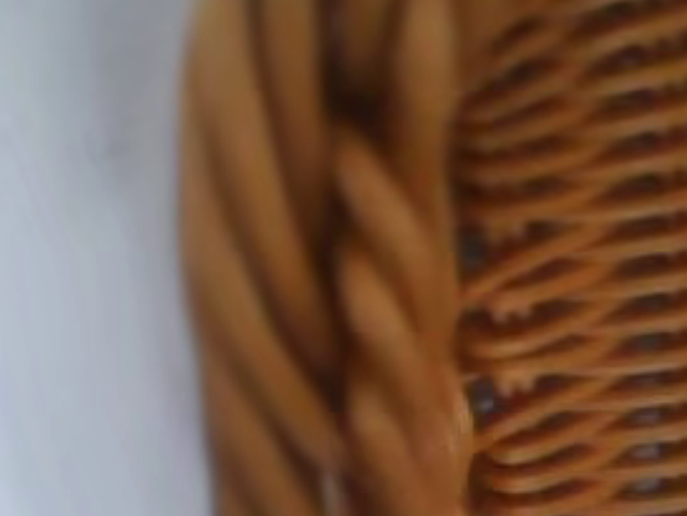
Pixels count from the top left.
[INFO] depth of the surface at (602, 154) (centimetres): 17
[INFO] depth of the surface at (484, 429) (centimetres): 18
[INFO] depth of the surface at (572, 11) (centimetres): 17
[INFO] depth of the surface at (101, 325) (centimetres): 17
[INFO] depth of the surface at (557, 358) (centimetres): 18
